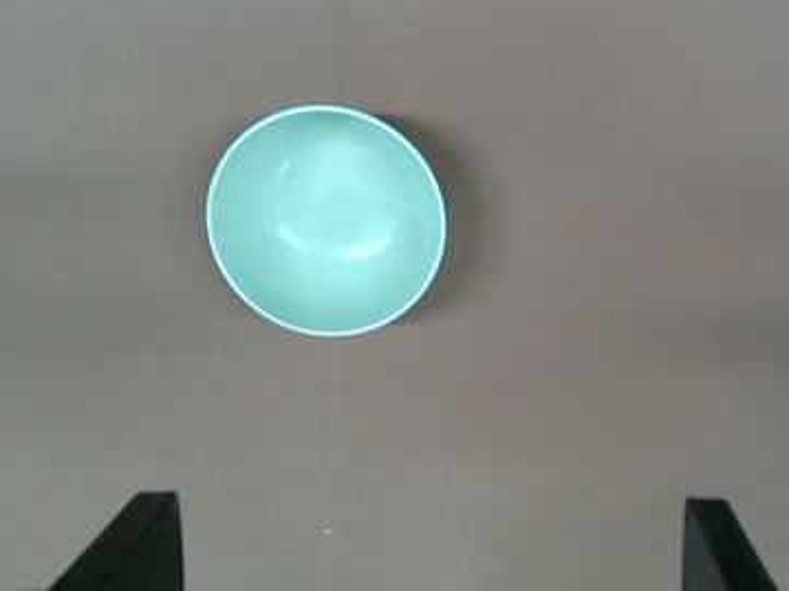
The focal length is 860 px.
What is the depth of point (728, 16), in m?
0.50
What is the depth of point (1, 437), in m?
0.59
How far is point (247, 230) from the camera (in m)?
0.51
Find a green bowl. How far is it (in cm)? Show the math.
Pixel: (327, 215)
Opposite edges: (208, 221), (444, 221)
Apparent size = 444 - 208 = 236 px
True size ~ 13.7 cm
Depth = focal length * true size / apparent size = 860 * 13.7 / 236 = 49.9 cm
